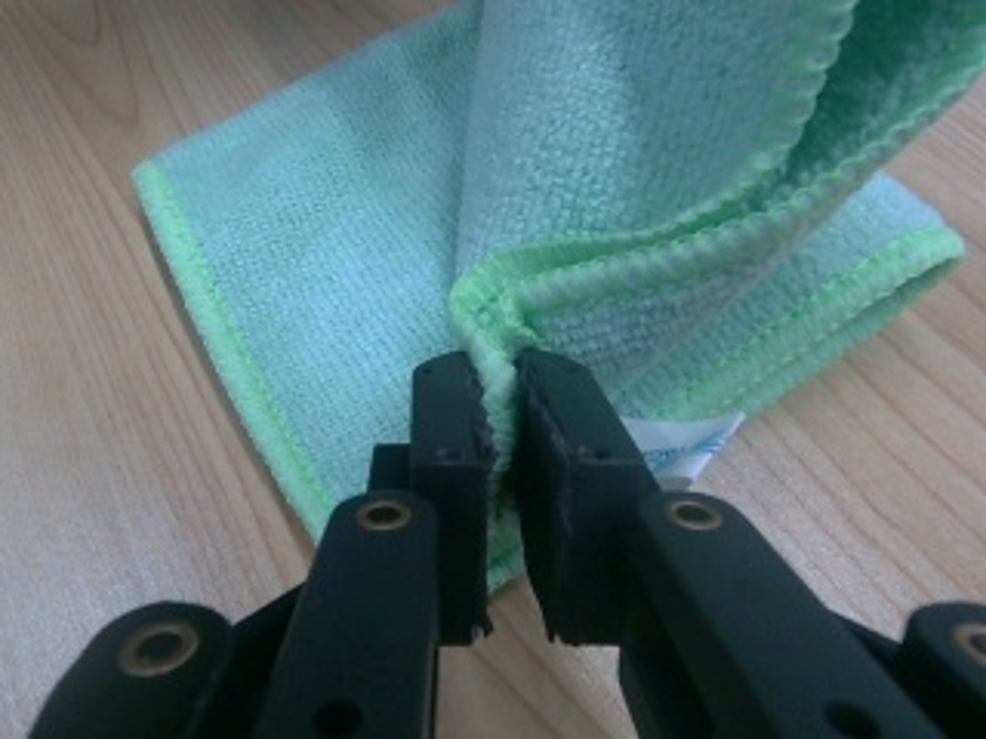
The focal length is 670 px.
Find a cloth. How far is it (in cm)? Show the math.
Position in the image: (559, 177)
Edges: (196, 320), (933, 118)
Size in the image = sqrt((933 - 196)**2 + (320 - 118)**2) = 764 px
True size ~ 12.2 cm
Depth = focal length * true size / size in the image = 670 * 12.2 / 764 = 10.7 cm
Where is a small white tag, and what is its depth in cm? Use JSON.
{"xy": [679, 444], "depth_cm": 9.8}
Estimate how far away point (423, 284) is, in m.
0.13
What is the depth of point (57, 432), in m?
0.14
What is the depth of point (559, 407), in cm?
8.2
